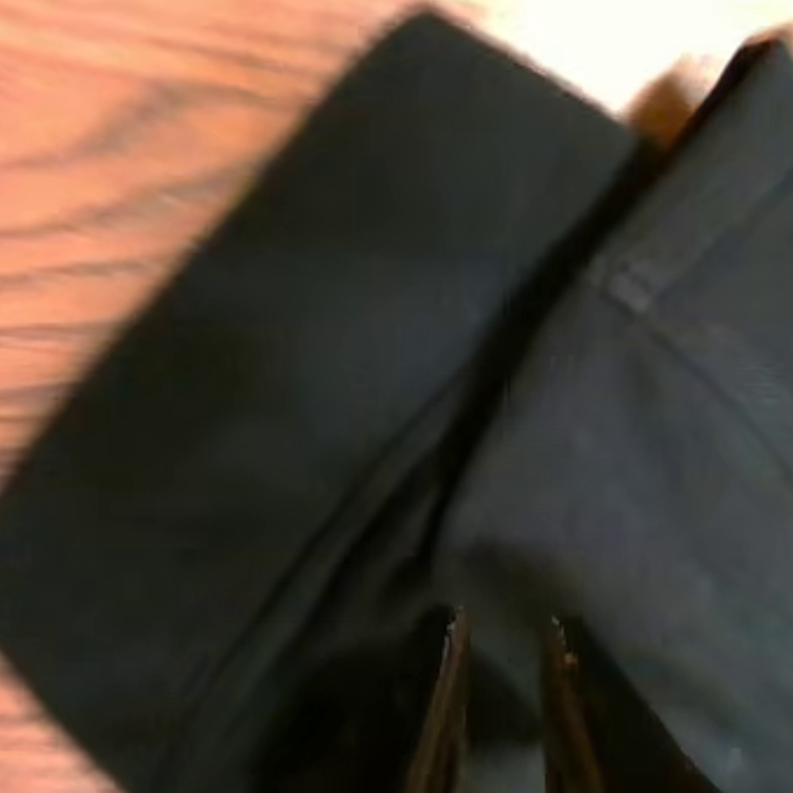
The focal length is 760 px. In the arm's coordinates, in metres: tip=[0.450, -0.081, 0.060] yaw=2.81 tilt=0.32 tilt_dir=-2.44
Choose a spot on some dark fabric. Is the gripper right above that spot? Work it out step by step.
Dark fabric: at (525, 382)
Going straight down, the gripper lands at: (455, 481)
Offset right in the picture: about 0.014 m
Offset up in the picture: about 0.020 m
Picture right, in the arm's axes = (cos(yaw), sin(yaw)) = (cos(2.81), sin(2.81)) = (-0.946, 0.326)
Picture up, in the arm's axes = (-sin(yaw), cos(yaw)) = (-0.326, -0.946)
Move = offset right * picture right + offset up * picture up = 0.014 * (-0.946, 0.326) + 0.020 * (-0.326, -0.946) = (-0.020, -0.014) m
Target = tip + move = (0.450, -0.081) + (-0.020, -0.014) = (0.430, -0.095) m
Length of the move = sqrt((-0.020)^2 + (-0.014)^2) = 0.024 m
Lined up (within 0.02 m)? 0.024 >= 0.02, so no
